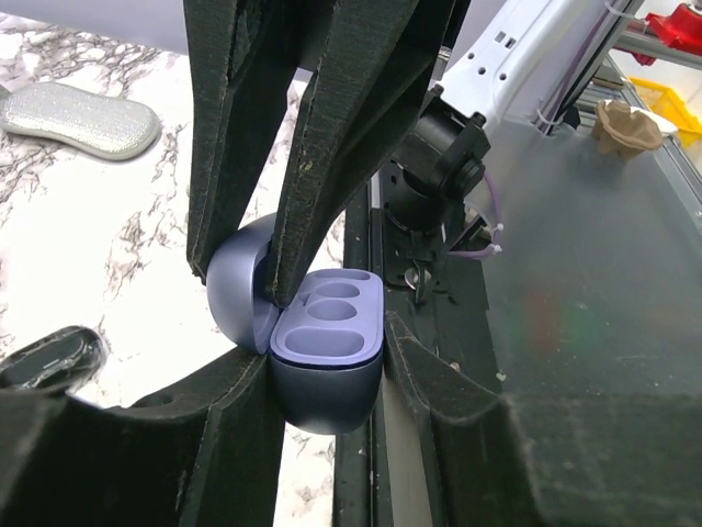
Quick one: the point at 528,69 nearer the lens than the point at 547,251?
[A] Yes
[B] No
A
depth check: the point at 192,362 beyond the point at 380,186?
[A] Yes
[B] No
B
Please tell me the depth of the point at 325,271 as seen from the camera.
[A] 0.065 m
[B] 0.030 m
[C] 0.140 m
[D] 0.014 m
C
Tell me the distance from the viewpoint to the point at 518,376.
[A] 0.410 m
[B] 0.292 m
A
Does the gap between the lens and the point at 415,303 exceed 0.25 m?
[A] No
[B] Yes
B
